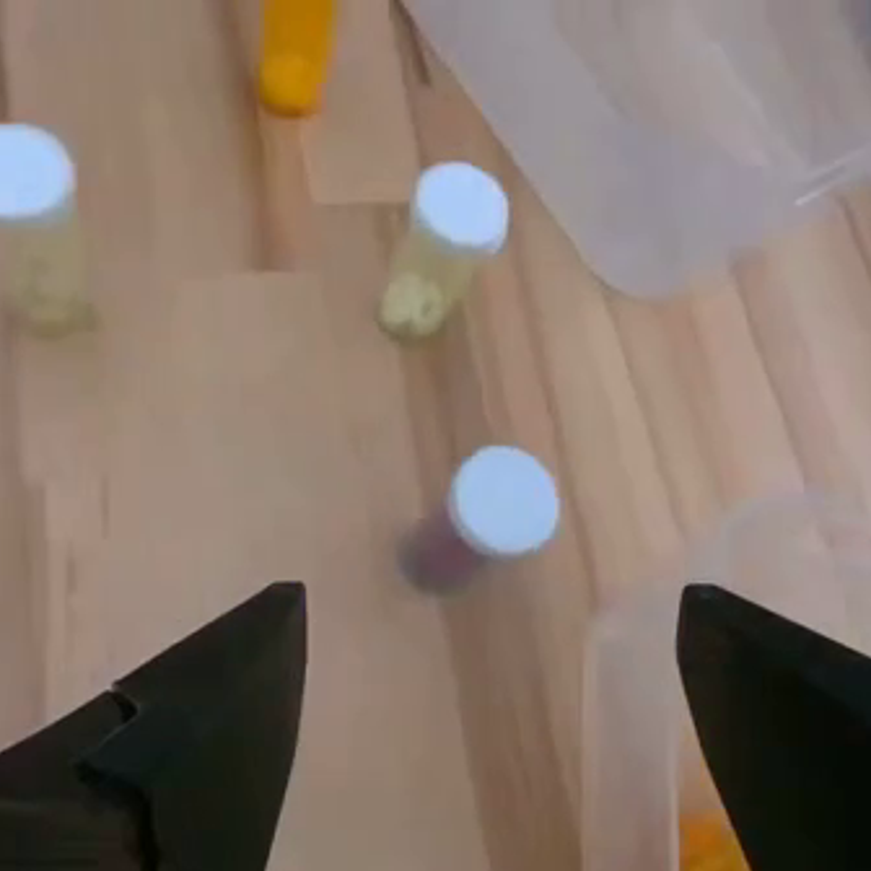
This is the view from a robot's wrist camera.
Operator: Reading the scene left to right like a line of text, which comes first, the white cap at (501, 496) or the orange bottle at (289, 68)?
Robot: the orange bottle
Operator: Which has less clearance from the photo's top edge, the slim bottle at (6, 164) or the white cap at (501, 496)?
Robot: the slim bottle
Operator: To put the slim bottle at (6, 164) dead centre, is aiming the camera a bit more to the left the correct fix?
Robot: yes
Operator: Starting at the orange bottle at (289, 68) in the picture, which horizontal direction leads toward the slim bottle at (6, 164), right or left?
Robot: left
